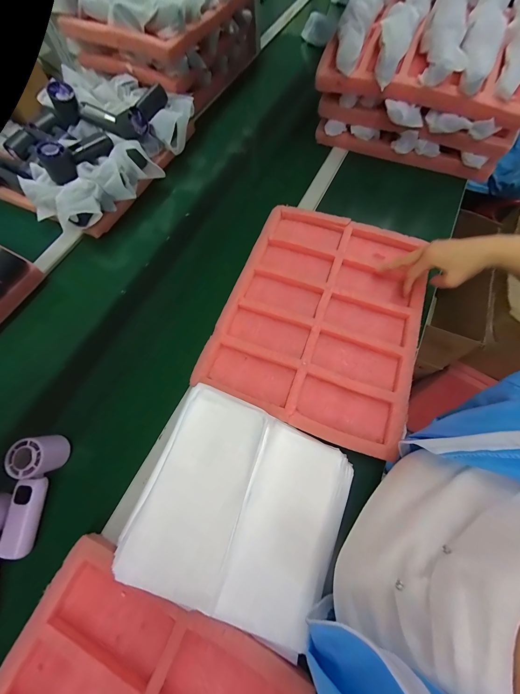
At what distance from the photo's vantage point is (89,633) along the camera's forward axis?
31.7 centimetres

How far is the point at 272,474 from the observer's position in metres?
0.375

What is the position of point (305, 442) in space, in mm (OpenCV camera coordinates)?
(69, 143, 389)

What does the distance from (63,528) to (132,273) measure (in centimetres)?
58.1

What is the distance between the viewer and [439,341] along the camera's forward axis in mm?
787

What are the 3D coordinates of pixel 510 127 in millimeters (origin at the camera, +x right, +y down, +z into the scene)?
(508, -444, 527)

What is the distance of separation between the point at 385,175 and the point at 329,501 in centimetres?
74.4

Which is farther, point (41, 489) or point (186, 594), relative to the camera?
point (41, 489)

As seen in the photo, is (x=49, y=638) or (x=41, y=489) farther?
(x=41, y=489)

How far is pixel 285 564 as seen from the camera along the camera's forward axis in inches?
13.12

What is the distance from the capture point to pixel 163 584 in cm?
30.7

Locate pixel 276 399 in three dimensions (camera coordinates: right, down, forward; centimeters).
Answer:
(2.6, 8.4, 42.0)

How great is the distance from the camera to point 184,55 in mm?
639

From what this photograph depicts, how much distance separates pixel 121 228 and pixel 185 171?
23.6cm

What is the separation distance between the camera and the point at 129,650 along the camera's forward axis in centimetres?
31.1

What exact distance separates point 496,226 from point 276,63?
0.999 m

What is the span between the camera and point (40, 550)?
0.444 metres

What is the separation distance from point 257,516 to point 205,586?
9.3 cm

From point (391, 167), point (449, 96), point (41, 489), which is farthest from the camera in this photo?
point (391, 167)

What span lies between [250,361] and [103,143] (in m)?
0.604

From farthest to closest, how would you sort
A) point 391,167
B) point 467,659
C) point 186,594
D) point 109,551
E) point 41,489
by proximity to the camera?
point 391,167, point 41,489, point 109,551, point 186,594, point 467,659

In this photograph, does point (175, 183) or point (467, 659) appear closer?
point (467, 659)

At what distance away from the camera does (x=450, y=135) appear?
1.862ft
